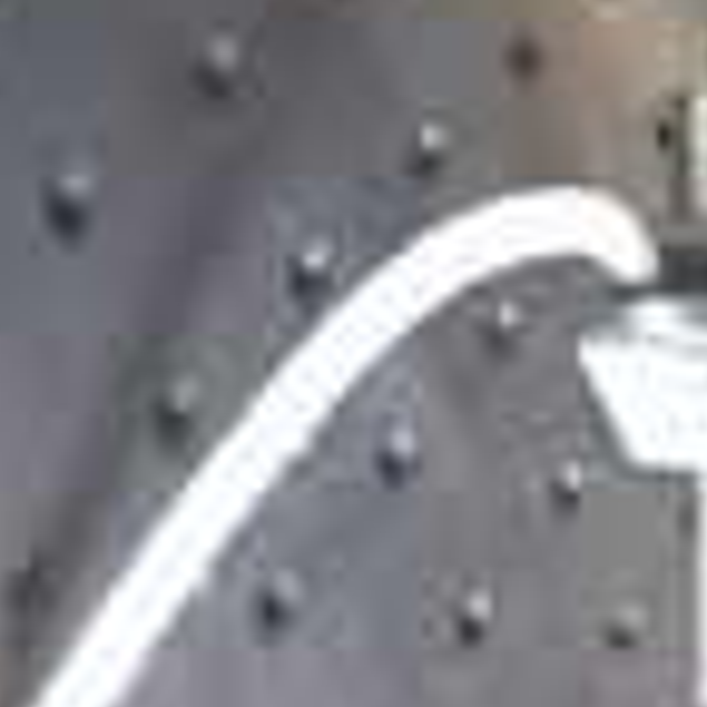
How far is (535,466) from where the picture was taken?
0.17 metres

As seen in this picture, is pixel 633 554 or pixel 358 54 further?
pixel 633 554

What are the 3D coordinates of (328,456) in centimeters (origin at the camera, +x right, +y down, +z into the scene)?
(-0.3, 1.1, 14.5)

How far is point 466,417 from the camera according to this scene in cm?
15.8

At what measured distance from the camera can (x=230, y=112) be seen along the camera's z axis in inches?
5.38

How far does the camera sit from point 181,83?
0.13 m

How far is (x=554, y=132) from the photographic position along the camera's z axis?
0.550 ft

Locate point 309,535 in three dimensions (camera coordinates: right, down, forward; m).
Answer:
(-0.006, 0.019, 0.143)

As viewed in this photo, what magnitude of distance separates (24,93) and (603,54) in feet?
0.33

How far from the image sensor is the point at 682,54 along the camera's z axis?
186 millimetres

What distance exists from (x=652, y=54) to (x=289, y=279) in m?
0.08

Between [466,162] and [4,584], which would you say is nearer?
[4,584]

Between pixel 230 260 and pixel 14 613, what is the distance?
0.04m

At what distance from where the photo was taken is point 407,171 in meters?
0.15

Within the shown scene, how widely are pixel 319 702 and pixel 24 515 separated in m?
0.05

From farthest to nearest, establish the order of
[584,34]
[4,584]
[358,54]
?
[584,34], [358,54], [4,584]

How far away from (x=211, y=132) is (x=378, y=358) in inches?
1.37

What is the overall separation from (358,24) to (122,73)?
37mm

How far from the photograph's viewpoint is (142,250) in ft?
0.43

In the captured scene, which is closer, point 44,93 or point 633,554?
point 44,93

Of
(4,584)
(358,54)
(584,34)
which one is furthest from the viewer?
(584,34)

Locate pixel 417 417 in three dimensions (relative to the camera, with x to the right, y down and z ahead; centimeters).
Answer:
(0.9, 0.7, 15.3)

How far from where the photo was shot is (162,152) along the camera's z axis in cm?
13.1
